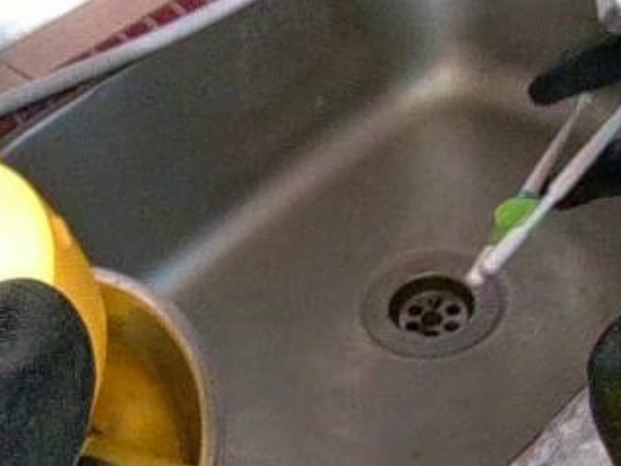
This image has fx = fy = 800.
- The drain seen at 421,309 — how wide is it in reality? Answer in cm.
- About 8.3 centimetres across.
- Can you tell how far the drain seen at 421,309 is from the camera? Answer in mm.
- Maybe 481 millimetres.
